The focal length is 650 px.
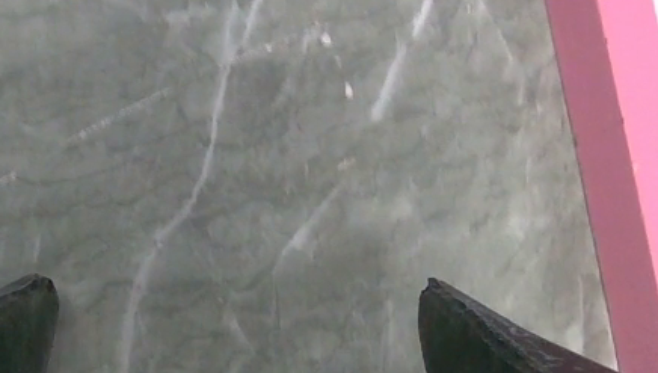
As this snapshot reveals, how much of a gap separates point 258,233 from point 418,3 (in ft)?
0.278

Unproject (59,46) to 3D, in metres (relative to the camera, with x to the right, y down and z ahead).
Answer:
(-0.069, -0.036, 0.162)

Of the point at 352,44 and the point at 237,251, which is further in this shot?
the point at 352,44

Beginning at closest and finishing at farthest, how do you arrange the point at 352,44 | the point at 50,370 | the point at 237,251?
the point at 50,370 → the point at 237,251 → the point at 352,44

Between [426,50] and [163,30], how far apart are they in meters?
0.077

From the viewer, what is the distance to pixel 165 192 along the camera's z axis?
16.4cm

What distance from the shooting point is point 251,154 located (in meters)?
0.174

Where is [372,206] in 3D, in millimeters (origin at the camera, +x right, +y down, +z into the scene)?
(11, 6, 183)

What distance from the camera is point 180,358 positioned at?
0.521 ft

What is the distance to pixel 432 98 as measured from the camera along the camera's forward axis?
19.5 cm

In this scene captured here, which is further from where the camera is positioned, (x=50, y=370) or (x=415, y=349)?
(x=415, y=349)

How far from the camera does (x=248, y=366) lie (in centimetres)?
16.4

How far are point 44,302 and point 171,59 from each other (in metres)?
0.072

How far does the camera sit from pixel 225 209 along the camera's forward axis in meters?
0.169

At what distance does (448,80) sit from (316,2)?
45mm

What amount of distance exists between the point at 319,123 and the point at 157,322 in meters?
0.069

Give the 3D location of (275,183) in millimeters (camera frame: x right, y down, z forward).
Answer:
(-15, -1, 175)

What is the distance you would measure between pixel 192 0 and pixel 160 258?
70 mm

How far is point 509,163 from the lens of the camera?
0.655ft

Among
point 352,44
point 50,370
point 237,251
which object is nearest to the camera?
point 50,370

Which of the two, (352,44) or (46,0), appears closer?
(46,0)

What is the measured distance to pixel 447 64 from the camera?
0.651ft

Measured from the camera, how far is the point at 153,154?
16.5cm
